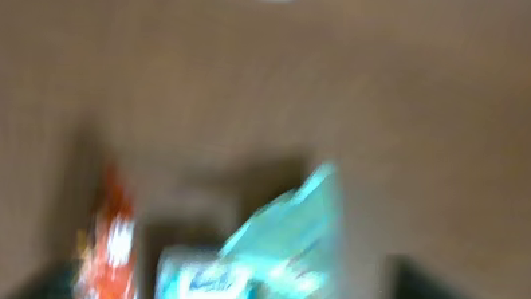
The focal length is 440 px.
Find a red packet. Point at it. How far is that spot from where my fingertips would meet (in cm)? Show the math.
Where the fingertips would meet: pixel (233, 281), depth ≈ 9.5 cm
Red packet: pixel (103, 291), depth ≈ 23.2 cm
Ahead = object depth − fingertip depth = 23.2 − 9.5 = 13.7 cm
Right of the fingertips ≈ -7.1 cm
Down from the fingertips ≈ 5.4 cm
Distance = √(ahead² + right² + down²) = √(13.7² + (-7.1)² + 5.4²) = 16.3 cm
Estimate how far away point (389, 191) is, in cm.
32.2
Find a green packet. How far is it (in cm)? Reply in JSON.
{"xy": [284, 244], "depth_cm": 25.3}
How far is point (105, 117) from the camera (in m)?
0.254
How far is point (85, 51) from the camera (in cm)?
24.8
